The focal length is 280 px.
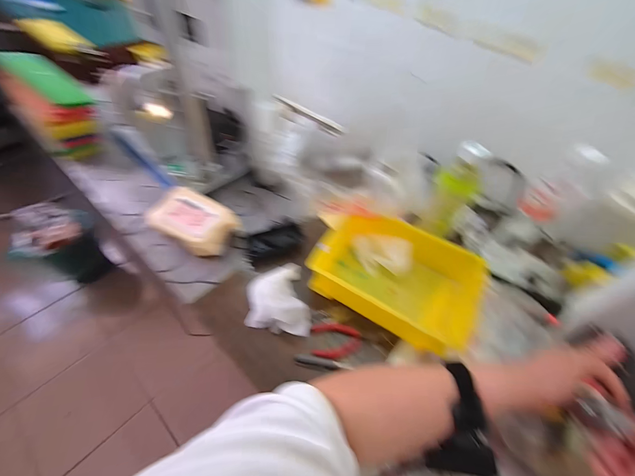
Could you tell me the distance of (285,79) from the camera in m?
0.76

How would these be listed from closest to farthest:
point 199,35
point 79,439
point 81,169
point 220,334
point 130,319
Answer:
point 220,334
point 199,35
point 81,169
point 79,439
point 130,319

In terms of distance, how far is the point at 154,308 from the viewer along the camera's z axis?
111.4 centimetres

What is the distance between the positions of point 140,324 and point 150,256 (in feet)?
2.54

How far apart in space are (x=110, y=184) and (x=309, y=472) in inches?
26.57

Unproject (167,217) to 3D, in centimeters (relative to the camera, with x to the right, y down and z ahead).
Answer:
(-26.8, -3.7, 49.2)

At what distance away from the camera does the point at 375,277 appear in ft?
1.64

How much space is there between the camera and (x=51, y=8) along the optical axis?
1.15 meters

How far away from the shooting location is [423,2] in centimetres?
58.2

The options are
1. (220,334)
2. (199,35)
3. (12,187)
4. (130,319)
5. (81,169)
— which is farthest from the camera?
(12,187)

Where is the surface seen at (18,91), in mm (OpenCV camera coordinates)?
(-706, -345, 649)

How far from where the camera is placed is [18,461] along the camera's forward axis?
31.67 inches

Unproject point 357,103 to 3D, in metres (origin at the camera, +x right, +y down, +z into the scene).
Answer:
(0.107, -0.358, 0.732)

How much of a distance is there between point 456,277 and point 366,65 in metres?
0.56

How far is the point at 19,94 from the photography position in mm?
649

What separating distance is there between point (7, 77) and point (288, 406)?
3.109 ft

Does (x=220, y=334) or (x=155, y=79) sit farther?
(x=155, y=79)

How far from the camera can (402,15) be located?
0.61 metres

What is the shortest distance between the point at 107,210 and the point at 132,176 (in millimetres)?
126

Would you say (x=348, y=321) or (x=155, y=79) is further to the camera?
(x=155, y=79)

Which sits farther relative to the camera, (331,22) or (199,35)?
(331,22)

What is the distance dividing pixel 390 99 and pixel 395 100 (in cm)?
1.5

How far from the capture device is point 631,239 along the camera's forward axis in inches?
16.02
